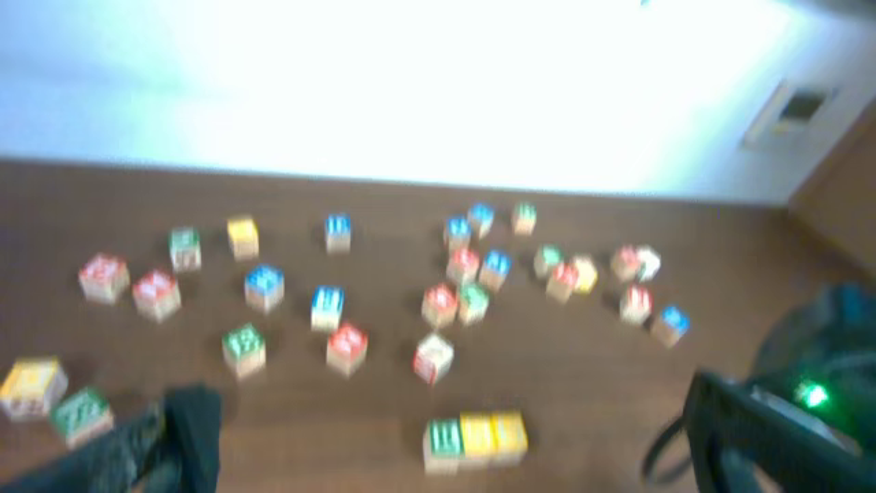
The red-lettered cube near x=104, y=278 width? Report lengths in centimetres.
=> 5.4cm
